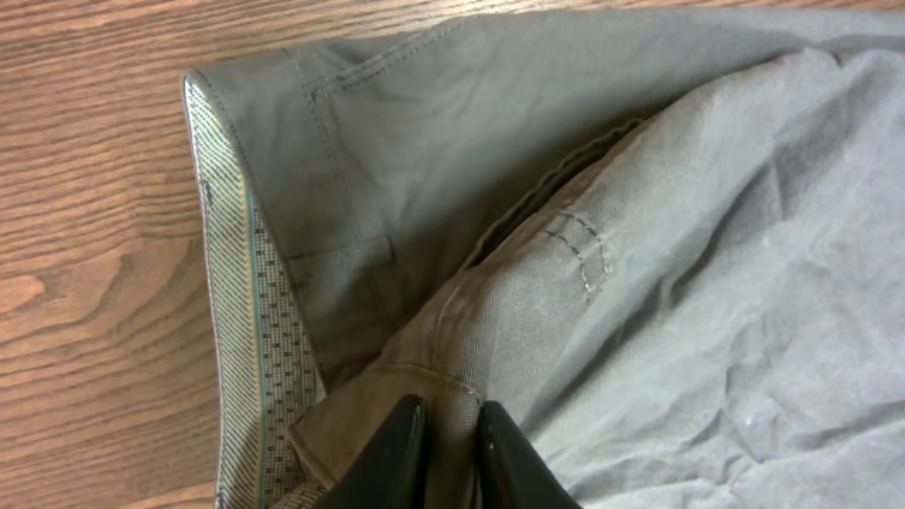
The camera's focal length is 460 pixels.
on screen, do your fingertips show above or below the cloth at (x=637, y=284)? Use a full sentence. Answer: The fingertips appear below the cloth at (x=637, y=284) in the shot.
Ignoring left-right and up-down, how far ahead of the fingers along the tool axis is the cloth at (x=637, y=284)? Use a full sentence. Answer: The gripper's remaining advance to be level with the cloth at (x=637, y=284) is 11.4 cm.
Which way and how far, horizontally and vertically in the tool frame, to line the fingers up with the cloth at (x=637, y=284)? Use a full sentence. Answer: Aligning the claw with the cloth at (x=637, y=284) in gripper coordinates takes 8.5 cm to the right and 3.3 cm down.
